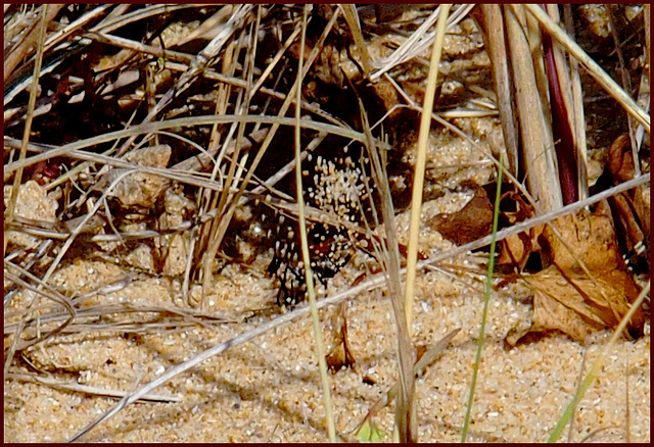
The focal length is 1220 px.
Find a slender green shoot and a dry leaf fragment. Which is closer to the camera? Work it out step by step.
Slender green shoot: at (485, 305), depth: about 29.1 cm
Dry leaf fragment: at (575, 286), depth: about 38.0 cm
Comparison: 29.1 < 38.0
Answer: slender green shoot
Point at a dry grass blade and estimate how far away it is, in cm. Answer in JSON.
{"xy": [304, 247], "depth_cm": 29.7}
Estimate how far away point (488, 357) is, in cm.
38.4
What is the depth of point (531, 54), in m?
0.385
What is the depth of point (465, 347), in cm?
38.6
